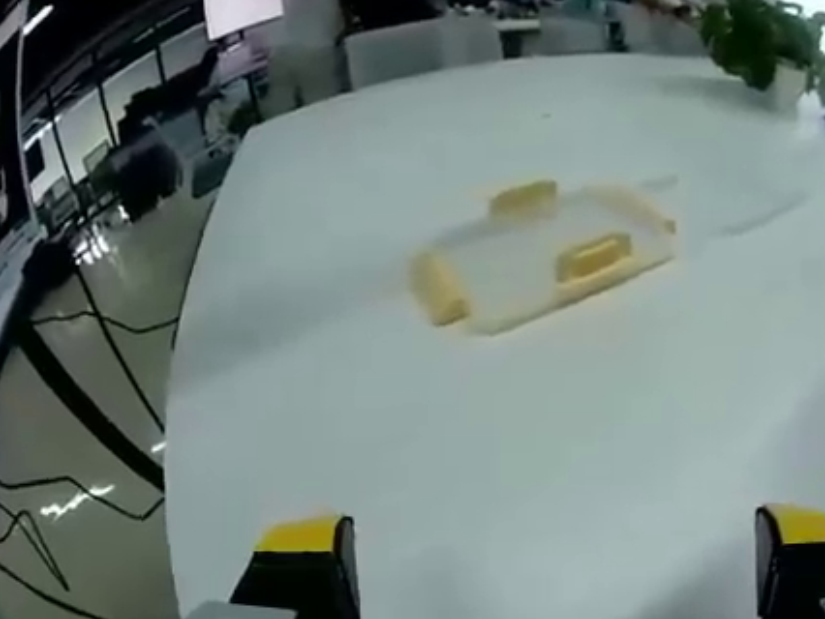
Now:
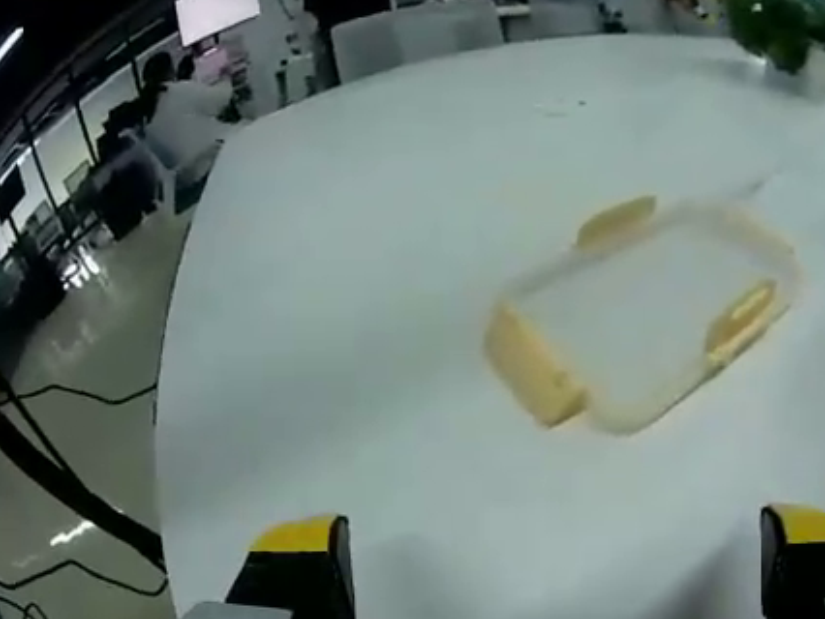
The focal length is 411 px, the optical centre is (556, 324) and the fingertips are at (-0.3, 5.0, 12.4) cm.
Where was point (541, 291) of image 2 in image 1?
[459, 249]
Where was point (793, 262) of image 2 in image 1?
[672, 238]
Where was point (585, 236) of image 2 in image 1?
[496, 208]
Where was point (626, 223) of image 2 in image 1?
[531, 201]
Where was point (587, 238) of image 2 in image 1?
[498, 210]
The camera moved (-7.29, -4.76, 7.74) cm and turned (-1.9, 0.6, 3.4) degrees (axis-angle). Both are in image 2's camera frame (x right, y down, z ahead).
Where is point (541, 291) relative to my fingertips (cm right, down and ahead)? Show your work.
Same point in image 1: (459, 249)
Lens distortion: small
Without the rotation = (459, 249) rotated by (1.9, -0.6, -3.4) degrees = (449, 241)
Parallax in x = 449 - 541 = -92 px
Pixels from centre = 449 - 556 = -107 px
Depth = (focal length · move right - pixels from centre · move ahead) / parallax = (411 · (-7.29) - (-107) · 7.74) / (-92) = (-2996.19 - (-828.18)) / (-92) = -2168.01 / (-92) = 23.6 cm
Right of the camera = (x - centre x) · depth / focal length = (541 - 556) · 23.6 / 411 = -0.9 cm
Down from the camera = (y - centre y) · depth / focal length = (291 - 324) · 23.6 / 411 = -1.9 cm
From the fingertips = (right, down, depth) - fingertips = (-0.9, -1.9, 23.6) - (-0.3, 5.0, 12.4) = (-0.6, -6.9, 11.2) cm
Between the fingers? no
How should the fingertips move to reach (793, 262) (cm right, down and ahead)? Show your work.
Same point in image 1: (672, 238)
Lens distortion: too large to triangulate
Depth ≈ 25.0 cm
Right of the camera ≈ 16.5 cm
Down from the camera ≈ -4.4 cm
From the fingertips = (right, down, depth) - fingertips = (16.5, -4.4, 25.0) - (-0.3, 5.0, 12.4) = (16.8, -9.4, 12.6) cm
Between the fingers? no
